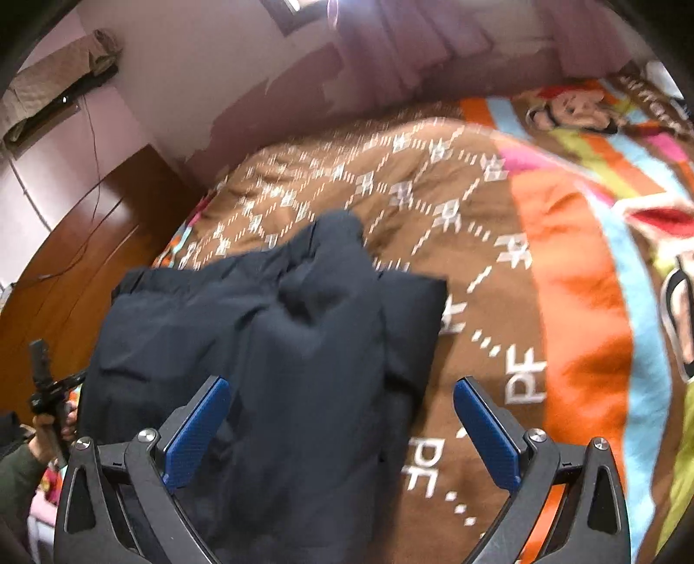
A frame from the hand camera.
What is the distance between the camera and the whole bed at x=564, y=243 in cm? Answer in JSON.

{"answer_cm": 14.7}

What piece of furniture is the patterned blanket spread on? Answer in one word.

Bed

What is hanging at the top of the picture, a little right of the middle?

A pinkish curtain

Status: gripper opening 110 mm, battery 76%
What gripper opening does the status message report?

110 mm

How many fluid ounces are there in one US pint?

16 fluid ounces

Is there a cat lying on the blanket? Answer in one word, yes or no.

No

